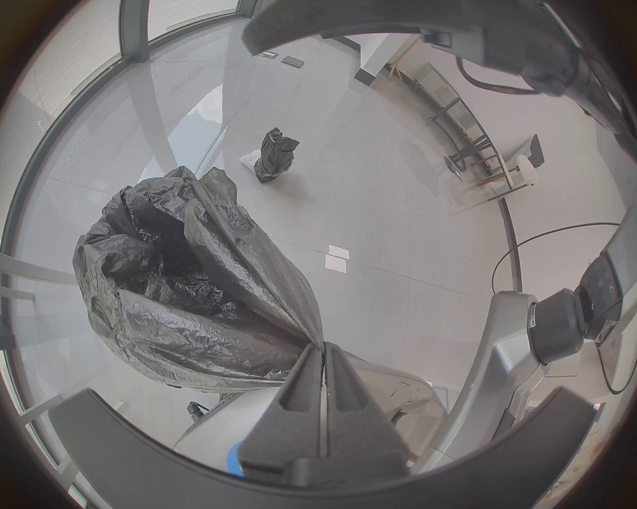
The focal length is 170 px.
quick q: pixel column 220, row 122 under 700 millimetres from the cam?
yes
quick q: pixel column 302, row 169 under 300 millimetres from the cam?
no
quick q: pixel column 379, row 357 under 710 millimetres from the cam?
yes
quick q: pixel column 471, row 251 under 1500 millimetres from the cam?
yes
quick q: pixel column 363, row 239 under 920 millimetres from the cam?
yes
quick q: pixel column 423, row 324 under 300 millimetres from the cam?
no
